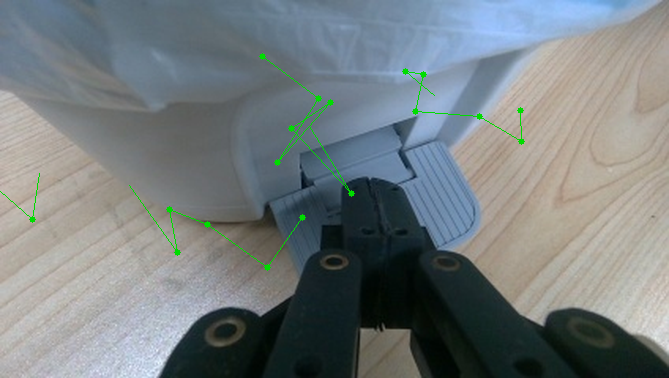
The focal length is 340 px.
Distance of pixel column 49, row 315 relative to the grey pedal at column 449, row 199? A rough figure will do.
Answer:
About 13 centimetres.
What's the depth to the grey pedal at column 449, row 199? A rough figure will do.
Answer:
About 10 centimetres.
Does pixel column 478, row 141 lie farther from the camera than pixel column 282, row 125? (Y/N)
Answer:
Y.
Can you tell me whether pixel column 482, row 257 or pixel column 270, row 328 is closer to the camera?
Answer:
Pixel column 270, row 328.
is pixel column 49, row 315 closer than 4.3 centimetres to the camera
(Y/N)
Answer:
N.
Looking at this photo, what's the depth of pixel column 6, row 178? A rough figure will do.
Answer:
About 13 centimetres.
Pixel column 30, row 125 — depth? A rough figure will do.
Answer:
About 14 centimetres.
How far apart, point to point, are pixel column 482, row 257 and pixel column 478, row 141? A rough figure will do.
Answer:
About 5 centimetres.
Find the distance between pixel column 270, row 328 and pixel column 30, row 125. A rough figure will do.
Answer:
About 14 centimetres.
